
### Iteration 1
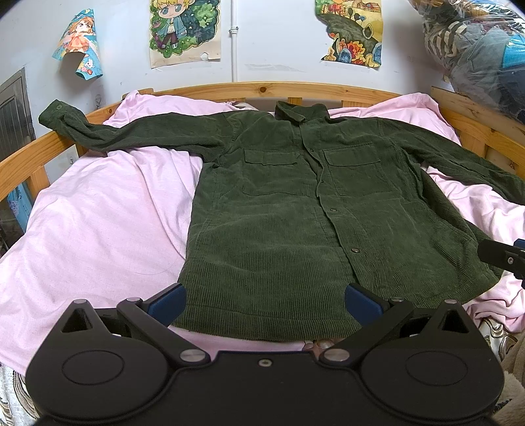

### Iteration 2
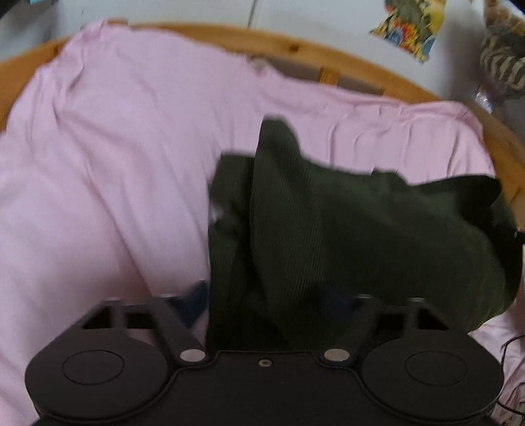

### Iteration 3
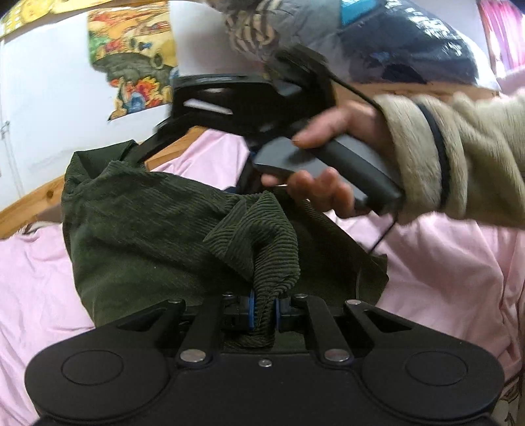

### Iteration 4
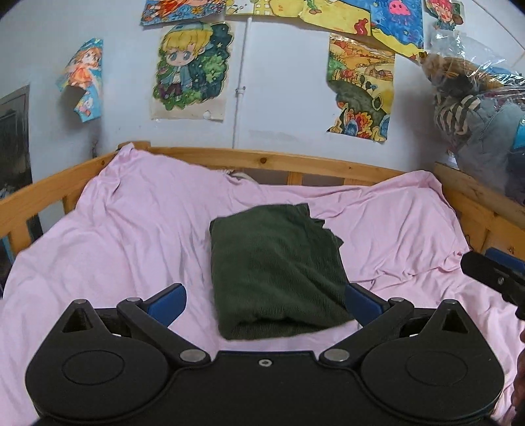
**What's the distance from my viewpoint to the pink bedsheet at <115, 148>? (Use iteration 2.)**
About 9.0 inches.

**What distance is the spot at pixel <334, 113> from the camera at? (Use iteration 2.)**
About 18.9 inches.

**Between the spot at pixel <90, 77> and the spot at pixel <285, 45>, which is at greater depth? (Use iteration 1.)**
The spot at pixel <285, 45>.

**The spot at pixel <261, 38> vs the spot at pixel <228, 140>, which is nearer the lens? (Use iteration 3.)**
The spot at pixel <261, 38>.

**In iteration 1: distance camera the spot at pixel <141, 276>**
About 11.4 inches.

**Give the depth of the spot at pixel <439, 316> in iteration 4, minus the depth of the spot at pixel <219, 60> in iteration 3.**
-22.6 inches.

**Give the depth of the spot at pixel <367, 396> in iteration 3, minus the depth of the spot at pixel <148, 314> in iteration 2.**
-1.6 inches.

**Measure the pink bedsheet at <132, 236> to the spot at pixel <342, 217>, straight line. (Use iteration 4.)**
About 21.7 inches.

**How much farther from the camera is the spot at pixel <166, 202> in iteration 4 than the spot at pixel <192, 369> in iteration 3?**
17.5 inches.

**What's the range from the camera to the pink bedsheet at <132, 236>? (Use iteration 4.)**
About 15.5 inches.

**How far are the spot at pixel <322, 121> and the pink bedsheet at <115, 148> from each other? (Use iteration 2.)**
About 14.8 inches.

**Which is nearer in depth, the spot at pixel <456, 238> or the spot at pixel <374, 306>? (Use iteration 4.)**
The spot at pixel <374, 306>.

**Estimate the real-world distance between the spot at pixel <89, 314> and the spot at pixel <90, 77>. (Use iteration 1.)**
About 32.9 inches.

